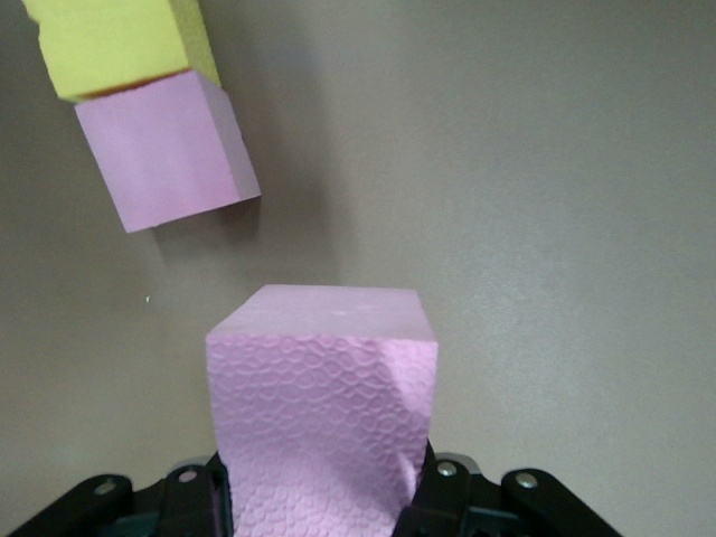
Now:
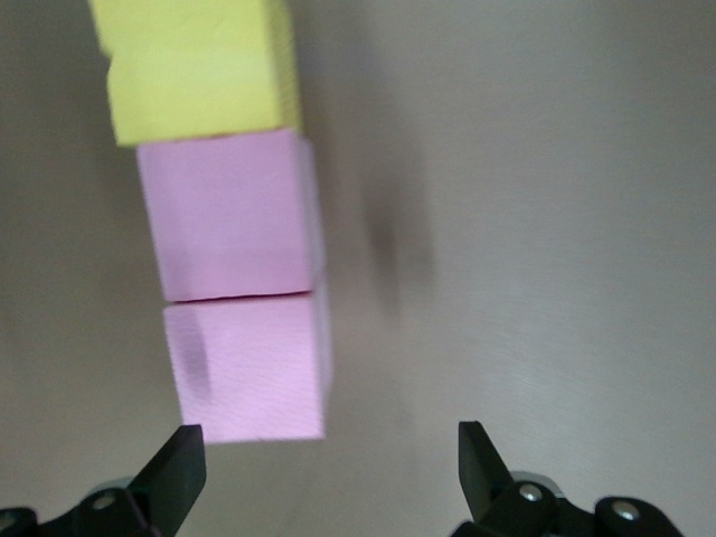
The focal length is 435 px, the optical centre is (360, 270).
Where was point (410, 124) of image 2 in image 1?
[312, 64]
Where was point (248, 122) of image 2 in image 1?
[163, 66]
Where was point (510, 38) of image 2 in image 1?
out of view
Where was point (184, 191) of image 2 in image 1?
[119, 132]
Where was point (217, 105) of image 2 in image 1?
[135, 55]
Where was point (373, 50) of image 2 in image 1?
[271, 3]
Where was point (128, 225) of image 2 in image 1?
[84, 184]
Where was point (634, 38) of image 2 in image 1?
out of view
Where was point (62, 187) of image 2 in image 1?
[19, 158]
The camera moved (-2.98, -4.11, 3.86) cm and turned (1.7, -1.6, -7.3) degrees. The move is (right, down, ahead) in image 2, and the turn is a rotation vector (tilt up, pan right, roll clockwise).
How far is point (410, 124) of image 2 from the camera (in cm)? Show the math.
Same point in image 1: (312, 64)
Lens distortion: small
With the camera's turn undone = (312, 64) rotated by (-1.7, 1.6, 7.3) degrees = (350, 76)
Disparity in x = 350 - 410 = -60 px
Pixels from centre = 350 - 360 = -10 px
Depth = (focal length * move right - pixels from centre * move ahead) / disparity = (435 * (-2.98) - (-10) * 3.86) / (-60) = (-1296.3 - (-38.6)) / (-60) = -1257.7 / (-60) = 21.0 cm
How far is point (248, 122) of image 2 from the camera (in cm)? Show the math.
Same point in image 1: (163, 66)
Lens distortion: small
With the camera's turn undone = (163, 66) rotated by (-1.7, 1.6, 7.3) degrees = (206, 62)
Disparity in y = 62 - 122 = -60 px
Pixels from centre = 62 - 270 = -208 px
Depth = (focal length * move down - pixels from centre * move ahead) / disparity = (435 * (-4.11) - (-208) * 3.86) / (-60) = (-1787.85 - (-802.88)) / (-60) = -984.97 / (-60) = 16.4 cm
